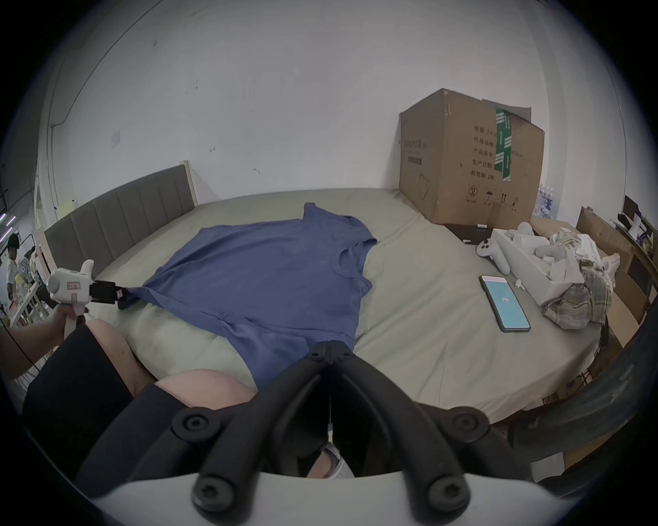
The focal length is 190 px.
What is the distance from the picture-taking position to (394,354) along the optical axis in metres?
0.245

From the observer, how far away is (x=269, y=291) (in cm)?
36.6

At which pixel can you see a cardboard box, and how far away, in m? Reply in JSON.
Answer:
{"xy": [471, 160], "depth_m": 0.499}

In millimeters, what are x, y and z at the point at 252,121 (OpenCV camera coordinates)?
(-496, -927, 983)

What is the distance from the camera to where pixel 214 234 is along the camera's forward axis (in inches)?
24.53

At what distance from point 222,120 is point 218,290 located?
1.306 metres

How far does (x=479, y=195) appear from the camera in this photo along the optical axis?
0.558 metres

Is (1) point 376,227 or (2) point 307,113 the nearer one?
(1) point 376,227

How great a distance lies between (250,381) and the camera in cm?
21.1

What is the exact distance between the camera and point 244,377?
21.7 cm

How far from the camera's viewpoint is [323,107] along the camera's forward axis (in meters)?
0.927

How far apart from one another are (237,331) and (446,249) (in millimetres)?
542

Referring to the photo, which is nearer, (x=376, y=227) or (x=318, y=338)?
(x=318, y=338)

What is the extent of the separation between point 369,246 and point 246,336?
1.204 ft

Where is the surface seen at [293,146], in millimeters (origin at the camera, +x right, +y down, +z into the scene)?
(-222, -739, 1076)

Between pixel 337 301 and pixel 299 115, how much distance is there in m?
1.173

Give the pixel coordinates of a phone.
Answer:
[506,302]

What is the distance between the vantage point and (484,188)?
540 mm

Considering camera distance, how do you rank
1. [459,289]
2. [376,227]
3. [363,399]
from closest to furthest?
[363,399] → [459,289] → [376,227]
